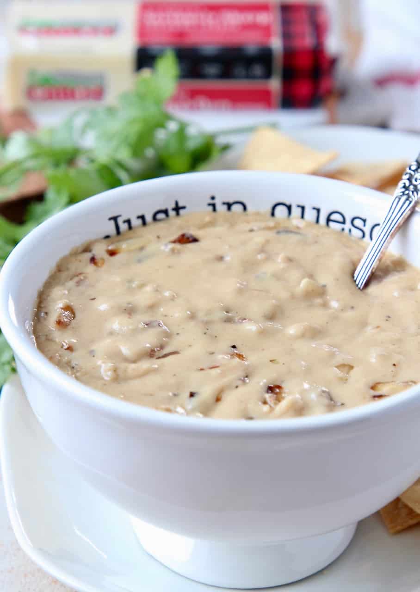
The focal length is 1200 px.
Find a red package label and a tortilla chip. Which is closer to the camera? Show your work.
Red package label: pixel (225, 96), depth ≈ 82.5 cm
Tortilla chip: pixel (281, 154), depth ≈ 60.6 cm
Compare the depths: 60.6 < 82.5
Answer: tortilla chip
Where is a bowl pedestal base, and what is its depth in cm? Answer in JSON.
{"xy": [242, 556], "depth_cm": 41.9}
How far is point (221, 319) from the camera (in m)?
0.42
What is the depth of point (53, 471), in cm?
45.0
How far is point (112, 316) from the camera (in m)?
0.43
